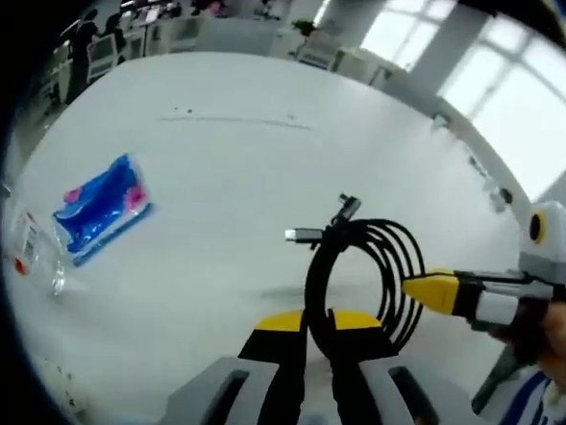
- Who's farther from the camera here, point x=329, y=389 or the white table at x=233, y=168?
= white table at x=233, y=168
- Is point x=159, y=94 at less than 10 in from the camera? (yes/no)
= No
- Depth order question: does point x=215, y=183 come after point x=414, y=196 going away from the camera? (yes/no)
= No
